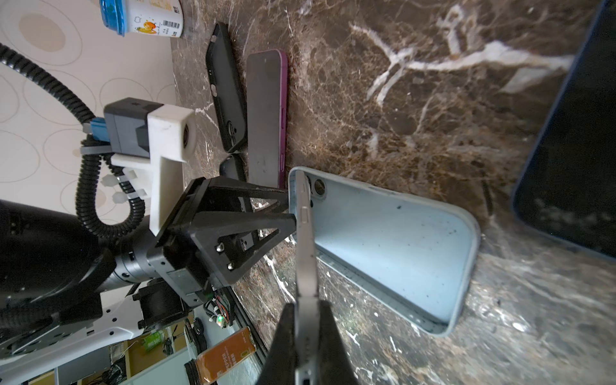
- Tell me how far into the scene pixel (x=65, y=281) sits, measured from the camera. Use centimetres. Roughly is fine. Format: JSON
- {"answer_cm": 15}
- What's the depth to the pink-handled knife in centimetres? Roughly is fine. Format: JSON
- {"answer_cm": null}
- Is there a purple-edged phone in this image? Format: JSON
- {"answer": true}
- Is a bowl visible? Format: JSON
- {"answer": false}
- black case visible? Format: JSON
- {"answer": true}
